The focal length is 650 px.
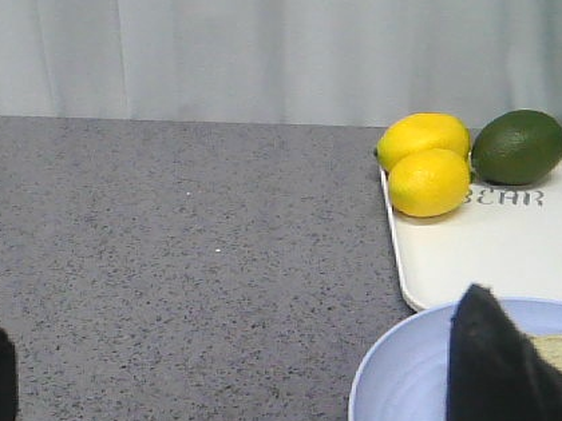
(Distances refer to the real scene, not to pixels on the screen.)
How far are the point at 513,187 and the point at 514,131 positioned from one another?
0.184 feet

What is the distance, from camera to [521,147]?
1.943 feet

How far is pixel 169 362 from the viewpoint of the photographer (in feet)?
1.344

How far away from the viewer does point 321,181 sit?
2.101 ft

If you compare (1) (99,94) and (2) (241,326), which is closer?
(2) (241,326)

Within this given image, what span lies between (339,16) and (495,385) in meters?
0.665

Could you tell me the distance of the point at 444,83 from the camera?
0.745 m

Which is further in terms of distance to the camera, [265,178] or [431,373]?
[265,178]

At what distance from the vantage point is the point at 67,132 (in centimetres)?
73.9

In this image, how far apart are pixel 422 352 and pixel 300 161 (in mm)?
320

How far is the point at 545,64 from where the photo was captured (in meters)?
0.730

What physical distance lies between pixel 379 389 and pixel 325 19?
46.5 cm

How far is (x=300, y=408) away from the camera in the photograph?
0.379 metres

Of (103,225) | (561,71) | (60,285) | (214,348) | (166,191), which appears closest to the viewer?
(214,348)

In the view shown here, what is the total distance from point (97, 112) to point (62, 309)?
1.234ft

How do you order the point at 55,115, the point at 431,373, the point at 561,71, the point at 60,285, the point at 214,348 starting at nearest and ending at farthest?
the point at 431,373
the point at 214,348
the point at 60,285
the point at 561,71
the point at 55,115

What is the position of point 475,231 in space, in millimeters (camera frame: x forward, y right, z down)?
(553, 161, 18)

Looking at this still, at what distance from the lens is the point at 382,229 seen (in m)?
0.560

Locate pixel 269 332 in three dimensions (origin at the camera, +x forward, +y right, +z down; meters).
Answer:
(0.438, -0.008, 0.081)

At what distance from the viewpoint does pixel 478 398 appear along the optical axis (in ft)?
0.316

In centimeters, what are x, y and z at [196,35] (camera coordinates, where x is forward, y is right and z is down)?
(72.5, -9.4, -19.4)

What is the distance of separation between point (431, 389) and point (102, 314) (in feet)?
0.734

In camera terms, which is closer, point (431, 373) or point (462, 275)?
point (431, 373)
